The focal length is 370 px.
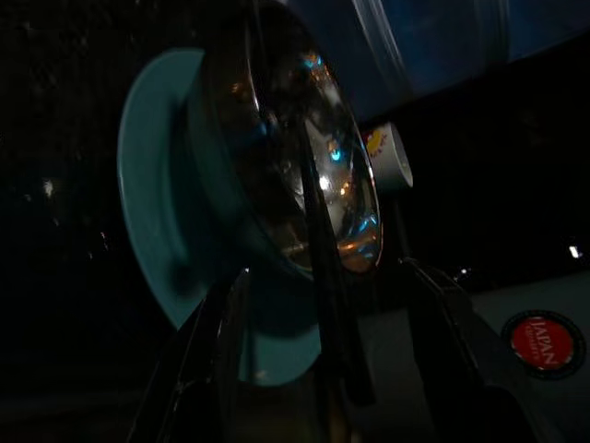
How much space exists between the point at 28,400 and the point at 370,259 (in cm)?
18.6

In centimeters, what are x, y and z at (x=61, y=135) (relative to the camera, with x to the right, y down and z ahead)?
(-9.3, -3.2, 14.9)

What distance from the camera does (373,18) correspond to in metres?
0.358

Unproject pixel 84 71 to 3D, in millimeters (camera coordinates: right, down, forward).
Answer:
(-95, -65, 168)

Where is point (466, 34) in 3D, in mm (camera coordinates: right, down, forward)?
(167, -175, 359)

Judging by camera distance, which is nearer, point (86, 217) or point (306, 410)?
point (86, 217)

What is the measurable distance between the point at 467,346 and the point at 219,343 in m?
0.050

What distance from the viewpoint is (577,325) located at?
276mm

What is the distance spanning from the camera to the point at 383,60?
1.242 feet

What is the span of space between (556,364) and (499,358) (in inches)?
10.24

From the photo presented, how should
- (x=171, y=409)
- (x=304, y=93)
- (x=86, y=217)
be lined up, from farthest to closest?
(x=304, y=93) → (x=86, y=217) → (x=171, y=409)

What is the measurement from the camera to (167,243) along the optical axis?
16.1 cm

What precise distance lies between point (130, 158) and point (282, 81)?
0.103 m

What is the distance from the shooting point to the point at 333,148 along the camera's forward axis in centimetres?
25.5

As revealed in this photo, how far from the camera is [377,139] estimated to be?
369 millimetres

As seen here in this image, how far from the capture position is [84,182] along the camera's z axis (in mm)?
152

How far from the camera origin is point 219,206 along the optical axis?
0.540 feet

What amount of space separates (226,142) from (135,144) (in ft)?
0.132

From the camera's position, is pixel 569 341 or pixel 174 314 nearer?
pixel 174 314

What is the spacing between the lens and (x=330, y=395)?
288mm

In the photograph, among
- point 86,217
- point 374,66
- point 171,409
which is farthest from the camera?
point 374,66
